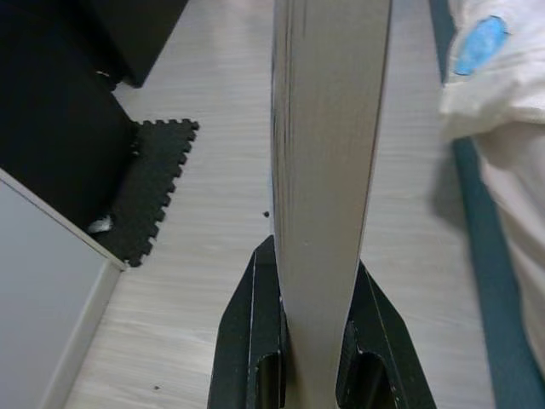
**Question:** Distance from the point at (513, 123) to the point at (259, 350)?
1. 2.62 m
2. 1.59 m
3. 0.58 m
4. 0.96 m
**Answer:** 3.

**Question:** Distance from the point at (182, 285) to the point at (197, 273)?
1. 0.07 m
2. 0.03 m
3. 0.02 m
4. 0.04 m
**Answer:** 4.

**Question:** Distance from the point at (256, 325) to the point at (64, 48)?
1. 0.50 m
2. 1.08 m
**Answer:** 2.

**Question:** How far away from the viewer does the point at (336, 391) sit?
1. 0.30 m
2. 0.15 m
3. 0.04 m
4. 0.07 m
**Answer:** 4.

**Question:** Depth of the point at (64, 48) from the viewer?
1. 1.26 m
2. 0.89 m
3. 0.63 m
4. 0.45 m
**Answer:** 2.

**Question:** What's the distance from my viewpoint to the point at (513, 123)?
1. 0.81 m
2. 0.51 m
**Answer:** 2.

